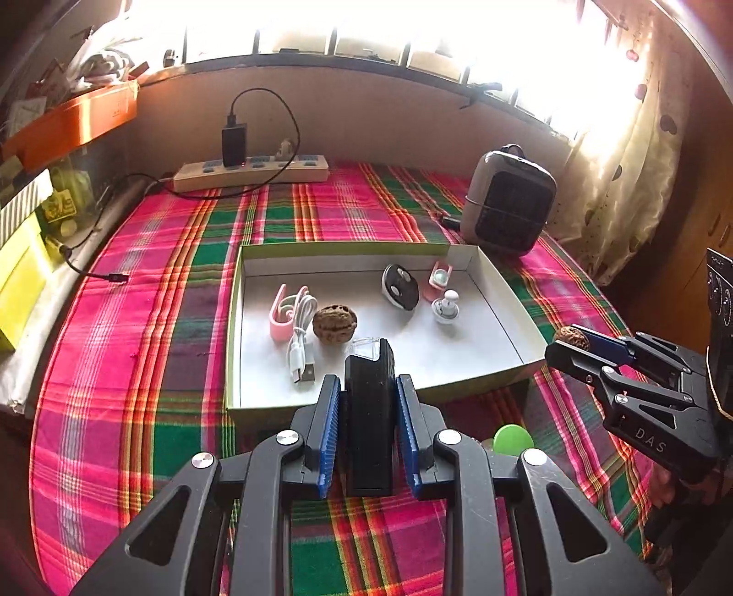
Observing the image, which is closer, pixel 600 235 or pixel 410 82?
pixel 410 82

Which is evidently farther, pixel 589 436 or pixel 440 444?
pixel 589 436

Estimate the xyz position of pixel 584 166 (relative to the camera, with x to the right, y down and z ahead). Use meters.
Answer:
(0.620, -0.412, 0.541)

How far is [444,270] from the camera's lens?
0.277 meters

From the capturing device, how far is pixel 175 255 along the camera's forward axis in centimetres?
25.0

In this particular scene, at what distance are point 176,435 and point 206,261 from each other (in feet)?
0.583

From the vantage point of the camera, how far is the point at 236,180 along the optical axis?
371mm

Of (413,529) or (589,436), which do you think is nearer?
(413,529)

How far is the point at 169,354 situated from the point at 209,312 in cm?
5.1

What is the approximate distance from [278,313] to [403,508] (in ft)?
0.537

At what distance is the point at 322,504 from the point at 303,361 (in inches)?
3.62

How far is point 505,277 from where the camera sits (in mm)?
324

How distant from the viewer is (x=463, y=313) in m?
0.263

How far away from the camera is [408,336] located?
23.3 cm

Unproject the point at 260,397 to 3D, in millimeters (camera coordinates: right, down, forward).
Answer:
(-70, 57, 173)

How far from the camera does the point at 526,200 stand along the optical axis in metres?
0.295

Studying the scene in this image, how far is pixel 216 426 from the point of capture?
15.5cm

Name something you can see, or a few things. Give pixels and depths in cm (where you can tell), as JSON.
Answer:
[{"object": "black rectangular block", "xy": [370, 413], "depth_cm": 9.8}, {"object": "pink clip", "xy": [281, 312], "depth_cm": 21.0}, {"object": "black disc", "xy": [400, 288], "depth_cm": 24.3}, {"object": "white USB cable", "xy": [300, 339]}, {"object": "black charger", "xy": [234, 145], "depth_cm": 35.3}, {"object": "shallow green-sided box", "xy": [504, 294], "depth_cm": 25.5}]
